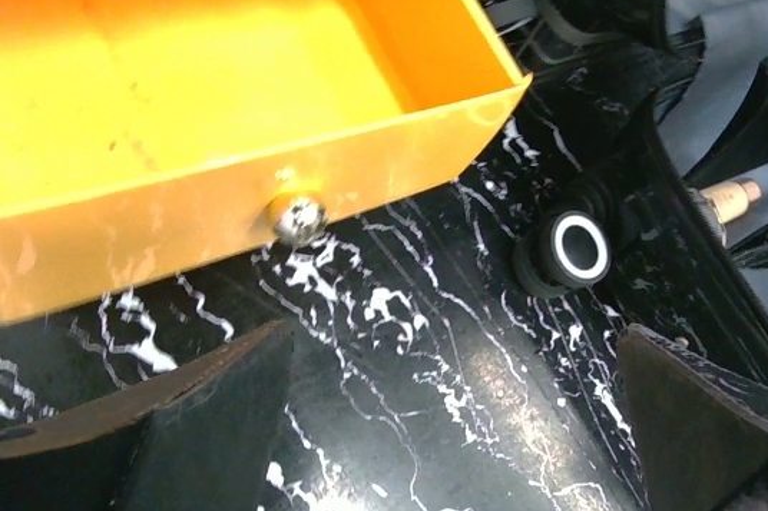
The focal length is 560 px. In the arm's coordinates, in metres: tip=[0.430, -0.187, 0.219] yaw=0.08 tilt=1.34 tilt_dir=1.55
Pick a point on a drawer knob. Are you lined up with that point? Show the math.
Drawer knob: pixel (294, 218)
Going straight down, the gripper lands at: (314, 442)
Error right in the picture ≈ -0.040 m
Error up in the picture ≈ 0.061 m
Picture right, in the arm's axes = (cos(yaw), sin(yaw)) = (cos(0.08), sin(0.08)) = (0.997, 0.080)
Picture up, in the arm's axes = (-sin(yaw), cos(yaw)) = (-0.080, 0.997)
Move = error right * picture right + error up * picture up = -0.040 * (0.997, 0.080) + 0.061 * (-0.080, 0.997) = (-0.045, 0.058) m
Target = tip + move = (0.430, -0.187) + (-0.045, 0.058) = (0.385, -0.129) m
Length of the move = sqrt((-0.045)^2 + 0.058^2) = 0.073 m
Lined up (within 0.02 m)? 0.073 >= 0.02, so no
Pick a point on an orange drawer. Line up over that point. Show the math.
Orange drawer: pixel (215, 75)
Going straight down, the gripper lands at: (314, 442)
Error right in the picture ≈ -0.085 m
Error up in the picture ≈ 0.152 m
Picture right, in the arm's axes = (cos(yaw), sin(yaw)) = (cos(0.08), sin(0.08)) = (0.997, 0.080)
Picture up, in the arm's axes = (-sin(yaw), cos(yaw)) = (-0.080, 0.997)
Move = error right * picture right + error up * picture up = -0.085 * (0.997, 0.080) + 0.152 * (-0.080, 0.997) = (-0.097, 0.145) m
Target = tip + move = (0.430, -0.187) + (-0.097, 0.145) = (0.333, -0.042) m
Length of the move = sqrt((-0.097)^2 + 0.145^2) = 0.174 m
Already lined up (within 0.02 m)? 0.174 >= 0.02, so no
